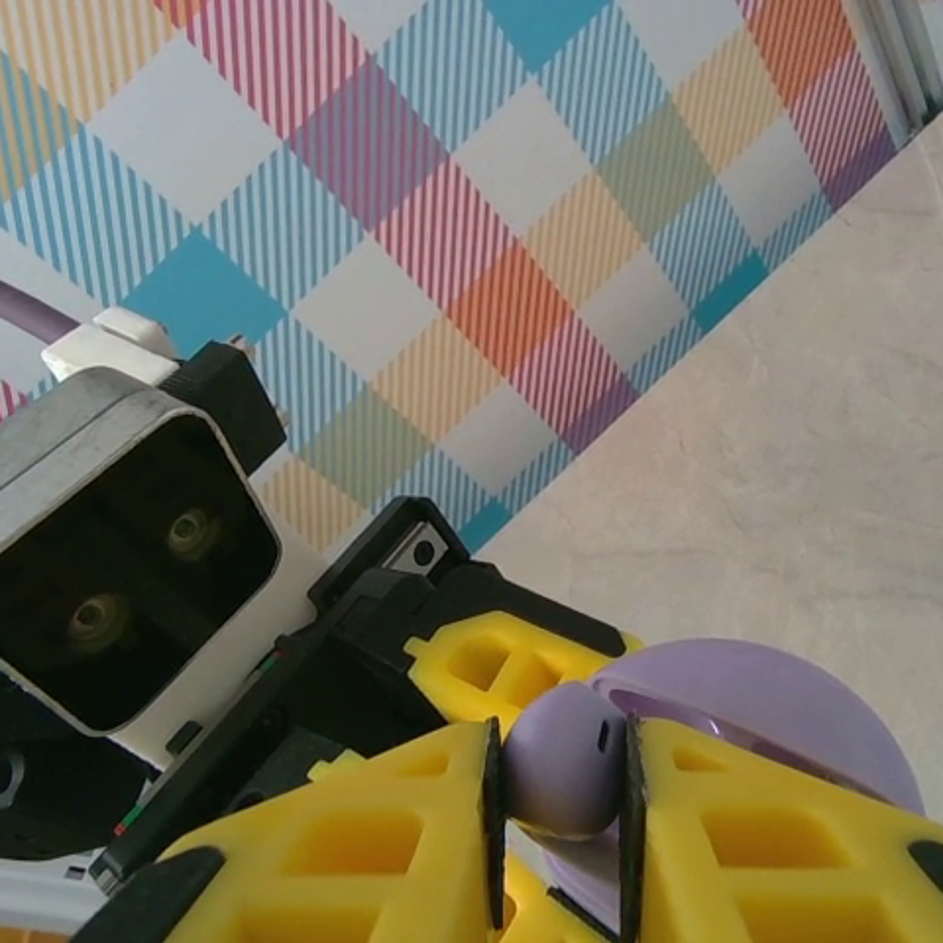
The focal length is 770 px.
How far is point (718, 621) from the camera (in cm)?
50.0
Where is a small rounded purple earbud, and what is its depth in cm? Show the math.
Position in the image: (564, 747)
Endpoints: (564, 684), (564, 837)
Size in the image = 837 − 684 = 153 px
Physical size ≈ 1.6 cm
Distance = focal length × physical size ÷ size in the image = 770 × 1.6 ÷ 153 = 8.1 cm
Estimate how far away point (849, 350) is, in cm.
57.3
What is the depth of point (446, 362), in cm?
66.9
